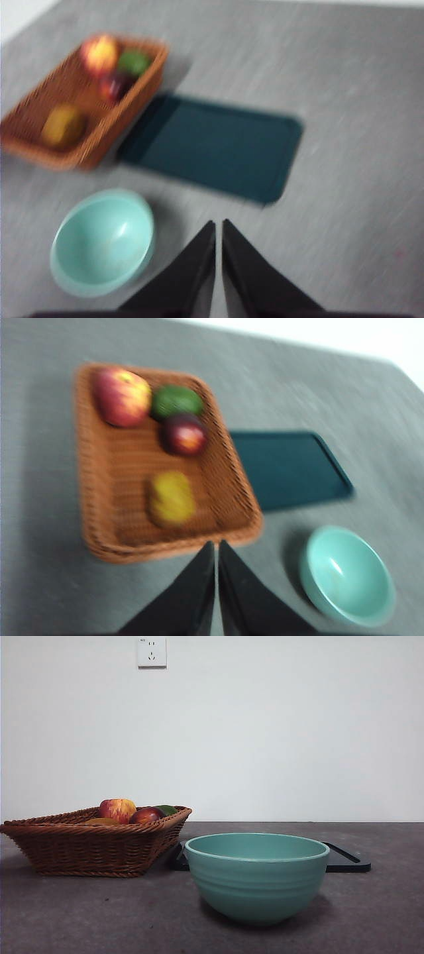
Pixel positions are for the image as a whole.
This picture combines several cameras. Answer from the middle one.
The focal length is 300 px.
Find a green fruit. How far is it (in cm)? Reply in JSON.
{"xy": [176, 401], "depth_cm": 43.8}
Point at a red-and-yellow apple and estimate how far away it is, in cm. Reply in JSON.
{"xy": [123, 395], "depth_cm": 39.0}
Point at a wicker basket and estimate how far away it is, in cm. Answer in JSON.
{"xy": [98, 543], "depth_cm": 28.0}
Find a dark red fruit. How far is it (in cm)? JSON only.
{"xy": [184, 434], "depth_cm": 40.4}
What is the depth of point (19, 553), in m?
0.31
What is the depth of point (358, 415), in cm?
74.2
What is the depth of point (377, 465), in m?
0.64
